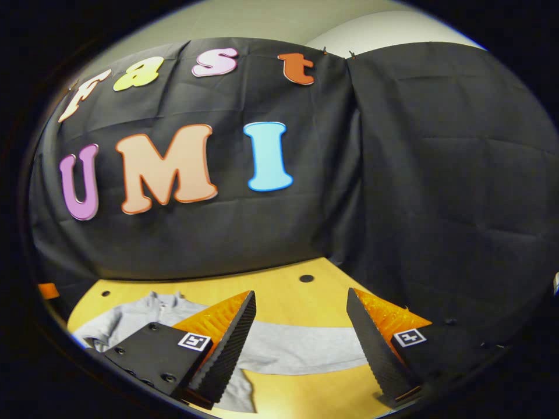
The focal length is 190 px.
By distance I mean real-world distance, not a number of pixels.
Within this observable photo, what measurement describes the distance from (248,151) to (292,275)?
0.561 m

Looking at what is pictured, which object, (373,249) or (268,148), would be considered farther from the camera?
(373,249)

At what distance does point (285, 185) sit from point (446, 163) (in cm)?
71.0

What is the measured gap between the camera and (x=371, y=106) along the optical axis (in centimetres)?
81.2

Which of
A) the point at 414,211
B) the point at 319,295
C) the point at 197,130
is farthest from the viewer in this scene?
the point at 414,211

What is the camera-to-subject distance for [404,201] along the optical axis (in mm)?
730

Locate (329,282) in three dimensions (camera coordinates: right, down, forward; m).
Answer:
(0.164, 0.281, 0.572)

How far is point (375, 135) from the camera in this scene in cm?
82.4

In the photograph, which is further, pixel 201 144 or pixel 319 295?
pixel 201 144

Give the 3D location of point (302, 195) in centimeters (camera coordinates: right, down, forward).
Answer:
(9.5, -6.8, 77.2)

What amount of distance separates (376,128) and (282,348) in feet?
3.638

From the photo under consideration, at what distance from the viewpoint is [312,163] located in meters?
0.794

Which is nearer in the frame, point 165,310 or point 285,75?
point 165,310

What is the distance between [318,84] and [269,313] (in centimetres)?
123.3

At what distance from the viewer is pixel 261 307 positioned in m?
0.470

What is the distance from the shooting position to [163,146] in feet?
1.825

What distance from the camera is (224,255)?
2.180 ft

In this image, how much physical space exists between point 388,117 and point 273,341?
1.137m

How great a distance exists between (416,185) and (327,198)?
0.426 m

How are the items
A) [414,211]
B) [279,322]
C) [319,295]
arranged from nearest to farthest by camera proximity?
[279,322]
[319,295]
[414,211]

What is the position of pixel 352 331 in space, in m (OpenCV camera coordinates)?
(0.167, 0.335, 0.334)

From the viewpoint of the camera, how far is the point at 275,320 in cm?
40.9

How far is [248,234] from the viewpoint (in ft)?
2.274
